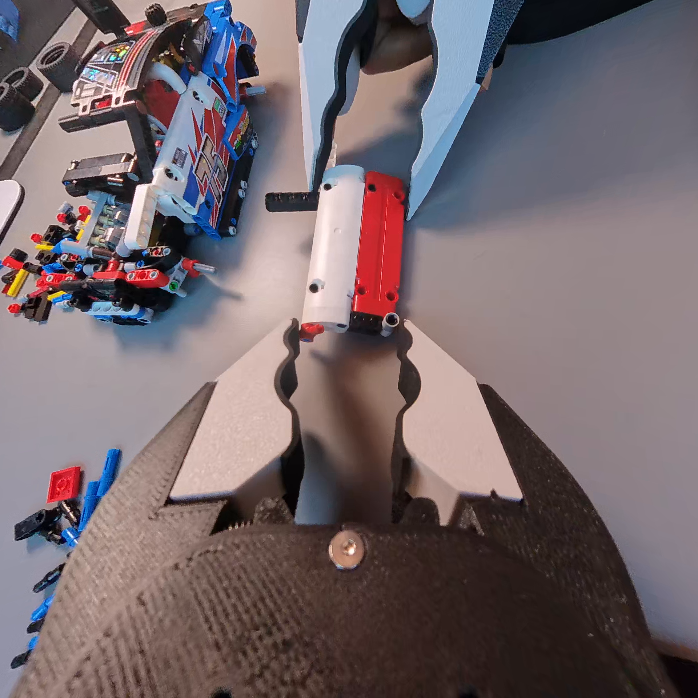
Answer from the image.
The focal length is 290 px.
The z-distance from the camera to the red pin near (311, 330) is 5.7 in.
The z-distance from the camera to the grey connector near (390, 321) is 5.9 in.
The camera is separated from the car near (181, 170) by 6.8 in.
